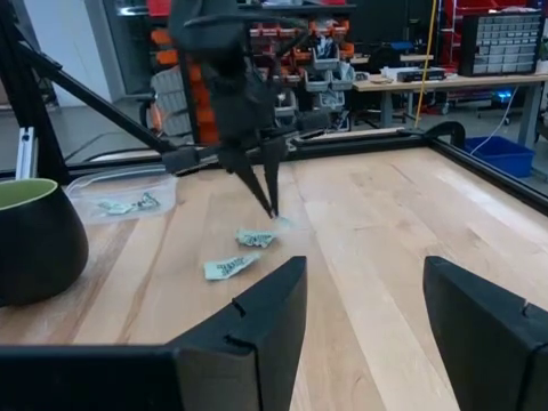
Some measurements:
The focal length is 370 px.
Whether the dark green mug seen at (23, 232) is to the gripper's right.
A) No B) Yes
A)
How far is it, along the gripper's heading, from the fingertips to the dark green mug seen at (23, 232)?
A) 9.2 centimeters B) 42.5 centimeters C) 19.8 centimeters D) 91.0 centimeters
C)
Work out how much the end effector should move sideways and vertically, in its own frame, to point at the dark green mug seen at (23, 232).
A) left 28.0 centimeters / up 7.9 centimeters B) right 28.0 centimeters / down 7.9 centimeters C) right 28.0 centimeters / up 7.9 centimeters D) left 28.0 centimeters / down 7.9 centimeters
D)
